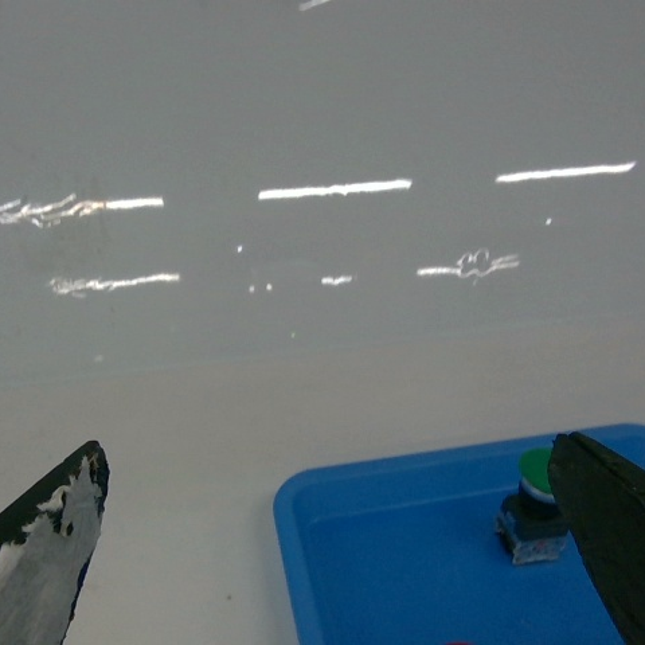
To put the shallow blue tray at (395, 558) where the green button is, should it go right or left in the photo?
right
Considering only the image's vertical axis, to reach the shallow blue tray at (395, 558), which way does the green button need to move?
down
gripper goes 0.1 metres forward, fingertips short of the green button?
yep
